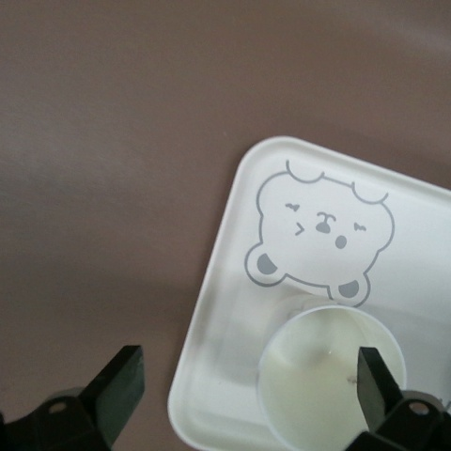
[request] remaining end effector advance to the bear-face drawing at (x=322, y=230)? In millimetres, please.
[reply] 100 mm
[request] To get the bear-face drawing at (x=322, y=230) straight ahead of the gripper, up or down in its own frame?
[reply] up
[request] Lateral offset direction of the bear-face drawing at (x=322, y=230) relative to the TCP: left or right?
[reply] right
